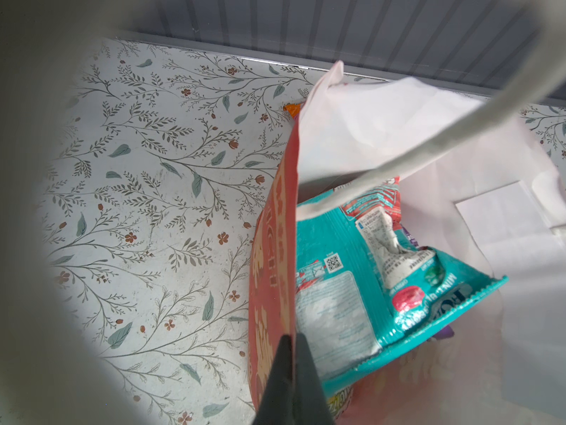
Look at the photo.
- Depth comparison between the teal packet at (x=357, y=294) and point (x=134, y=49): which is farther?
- point (x=134, y=49)
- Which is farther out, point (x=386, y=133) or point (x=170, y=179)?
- point (x=170, y=179)
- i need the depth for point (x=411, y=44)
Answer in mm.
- approx. 449 millimetres
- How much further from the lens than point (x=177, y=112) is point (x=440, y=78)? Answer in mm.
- approx. 97 millimetres
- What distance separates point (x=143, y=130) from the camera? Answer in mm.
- approx. 396 millimetres
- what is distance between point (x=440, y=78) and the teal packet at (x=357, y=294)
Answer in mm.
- approx. 573 millimetres
